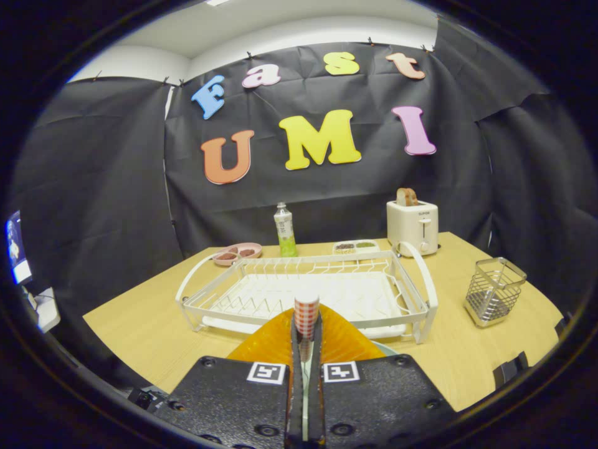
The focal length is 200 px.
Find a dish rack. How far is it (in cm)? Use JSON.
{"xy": [430, 291], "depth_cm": 21.6}
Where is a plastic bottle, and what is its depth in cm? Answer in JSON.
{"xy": [284, 229], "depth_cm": 65.4}
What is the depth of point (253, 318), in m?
0.24
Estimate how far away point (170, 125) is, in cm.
81.9
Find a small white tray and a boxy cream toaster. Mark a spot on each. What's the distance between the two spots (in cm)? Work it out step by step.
Small white tray: pixel (356, 247), depth ≈ 68.9 cm
Boxy cream toaster: pixel (412, 225), depth ≈ 51.8 cm
Gap in the image plane ≈ 15.5 cm
Depth gap = 68.9 - 51.8 = 17.1 cm
Distance = √(gap in the image plane² + depth gap²) = √(15.5² + 17.1²) = 23.1 cm
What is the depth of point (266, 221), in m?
0.93
